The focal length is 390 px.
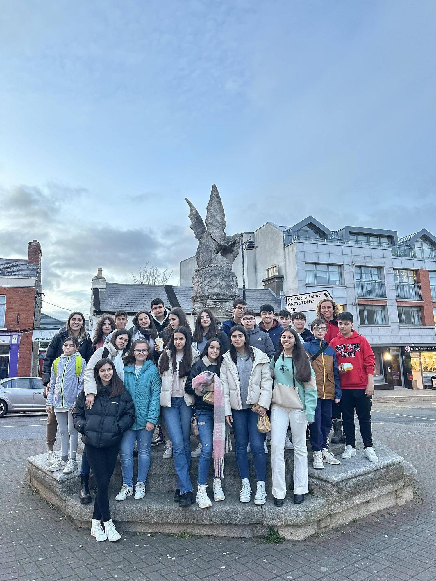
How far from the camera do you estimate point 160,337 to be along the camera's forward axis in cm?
567

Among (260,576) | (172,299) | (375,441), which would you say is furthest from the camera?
(172,299)

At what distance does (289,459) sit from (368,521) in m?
1.08

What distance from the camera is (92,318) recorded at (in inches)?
978

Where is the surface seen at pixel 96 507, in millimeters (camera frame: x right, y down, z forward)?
(-1237, 2220, 4035)

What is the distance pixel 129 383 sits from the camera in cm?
454

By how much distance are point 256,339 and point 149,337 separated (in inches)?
62.6

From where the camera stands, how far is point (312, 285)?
94.7ft

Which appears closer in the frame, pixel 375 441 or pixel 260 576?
pixel 260 576

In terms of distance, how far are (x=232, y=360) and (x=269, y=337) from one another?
2.64ft

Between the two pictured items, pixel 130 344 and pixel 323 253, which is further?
pixel 323 253

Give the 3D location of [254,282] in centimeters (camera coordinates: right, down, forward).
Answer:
(317, -70, 3434)

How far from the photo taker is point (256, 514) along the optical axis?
4000mm

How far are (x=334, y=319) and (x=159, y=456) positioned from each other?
3195 mm

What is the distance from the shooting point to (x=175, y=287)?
2834 centimetres

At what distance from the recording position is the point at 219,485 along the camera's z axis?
14.1 ft

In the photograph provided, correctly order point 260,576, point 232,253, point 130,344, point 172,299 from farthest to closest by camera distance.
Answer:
point 172,299, point 232,253, point 130,344, point 260,576

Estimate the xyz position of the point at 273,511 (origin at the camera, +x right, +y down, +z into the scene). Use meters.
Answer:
(0.55, 2.23, 3.98)

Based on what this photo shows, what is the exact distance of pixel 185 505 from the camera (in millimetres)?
4098

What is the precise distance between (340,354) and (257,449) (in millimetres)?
1800

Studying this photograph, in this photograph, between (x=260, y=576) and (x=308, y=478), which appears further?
(x=308, y=478)

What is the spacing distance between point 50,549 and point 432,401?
22.2 m

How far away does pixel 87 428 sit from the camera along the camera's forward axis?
407cm
